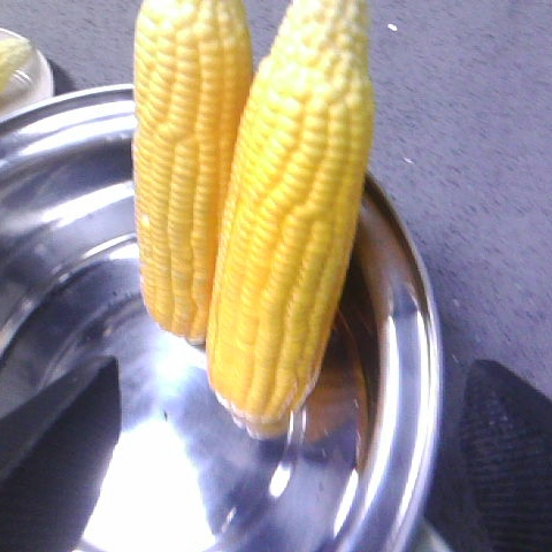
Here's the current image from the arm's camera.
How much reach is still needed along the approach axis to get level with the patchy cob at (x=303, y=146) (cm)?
Approx. 7.0 centimetres.
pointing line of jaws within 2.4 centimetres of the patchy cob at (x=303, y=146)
no
